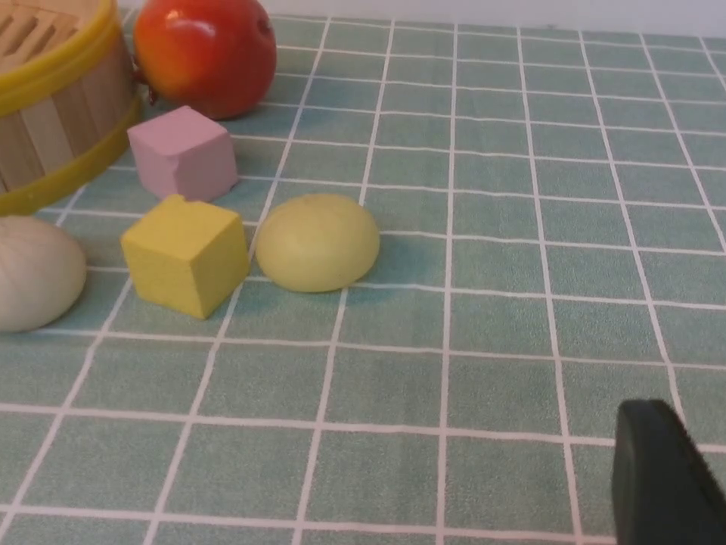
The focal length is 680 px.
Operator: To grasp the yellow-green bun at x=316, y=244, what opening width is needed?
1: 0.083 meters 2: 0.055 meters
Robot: 2: 0.055 meters
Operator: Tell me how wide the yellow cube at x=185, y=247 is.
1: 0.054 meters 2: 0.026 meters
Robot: 1: 0.054 meters
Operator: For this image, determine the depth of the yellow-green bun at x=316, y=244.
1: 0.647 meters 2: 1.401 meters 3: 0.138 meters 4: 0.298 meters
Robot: 4: 0.298 meters
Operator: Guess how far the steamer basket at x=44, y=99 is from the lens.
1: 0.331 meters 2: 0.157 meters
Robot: 1: 0.331 meters
